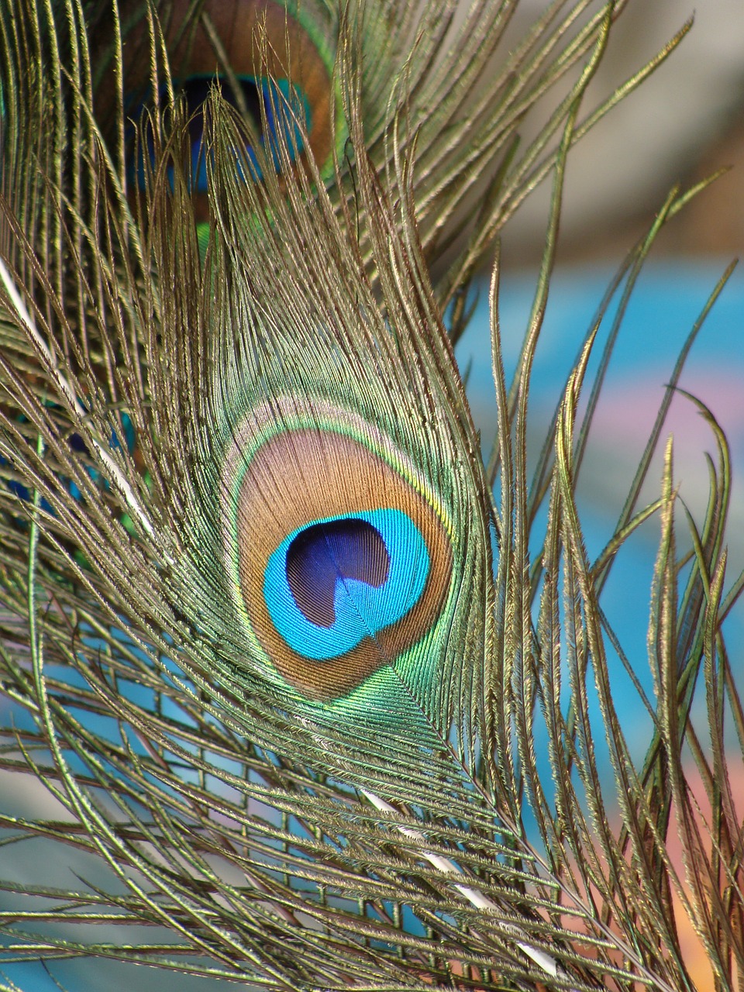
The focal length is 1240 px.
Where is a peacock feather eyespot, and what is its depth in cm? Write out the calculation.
Location: (332, 552)
Edges: (301, 418), (362, 684)
Size in the image = √((362 - 301)² + (684 - 418)²) = 273 px
Actual size ≈ 3.6 cm
Distance from the camera = focal length × actual size / size in the image = 1240 × 3.6 / 273 = 16.4 cm
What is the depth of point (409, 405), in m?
0.159
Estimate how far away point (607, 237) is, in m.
0.210
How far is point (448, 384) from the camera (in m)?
0.154
